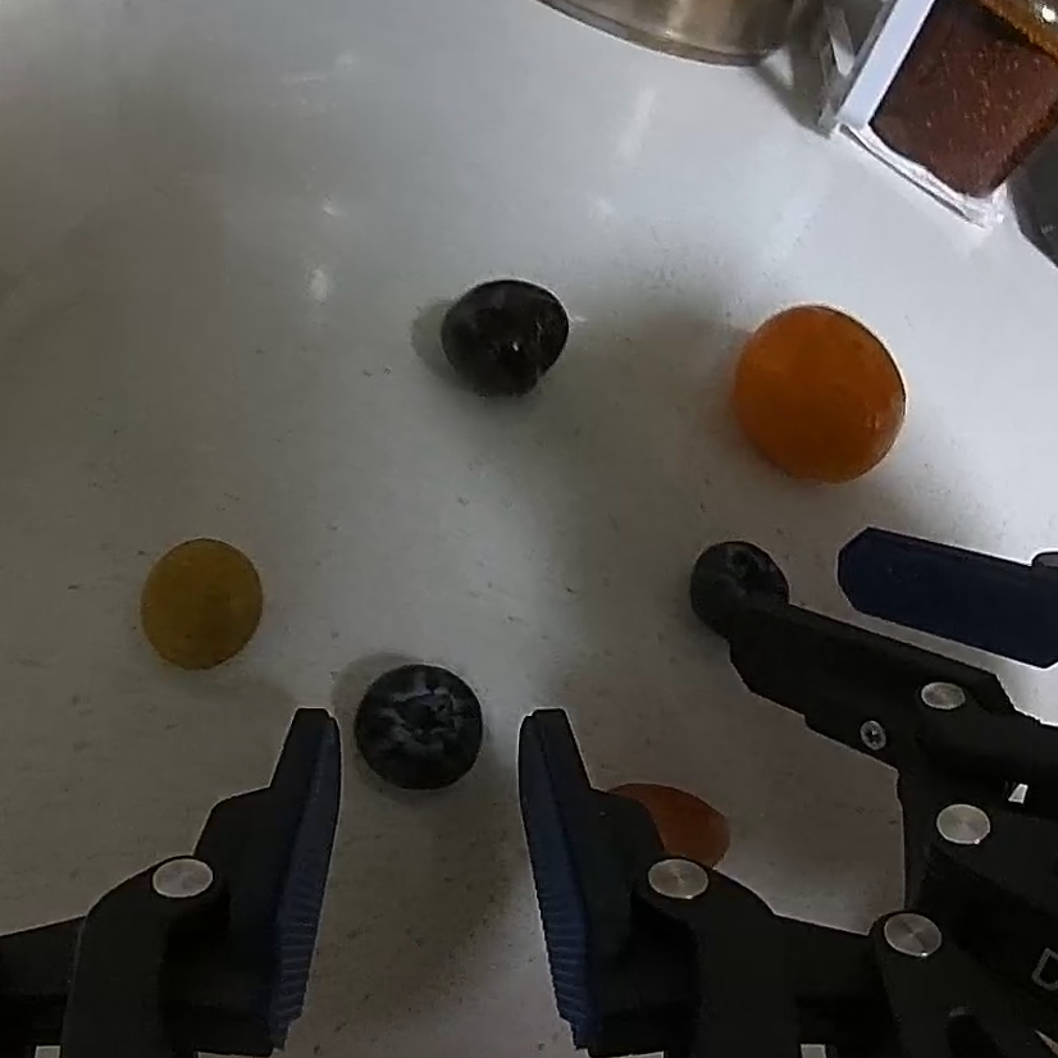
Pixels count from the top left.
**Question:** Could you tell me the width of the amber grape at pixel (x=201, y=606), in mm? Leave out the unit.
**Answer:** 23

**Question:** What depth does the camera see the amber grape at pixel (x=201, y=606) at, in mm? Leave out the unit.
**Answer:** 132

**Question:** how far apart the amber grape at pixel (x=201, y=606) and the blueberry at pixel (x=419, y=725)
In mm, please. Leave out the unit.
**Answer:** 43

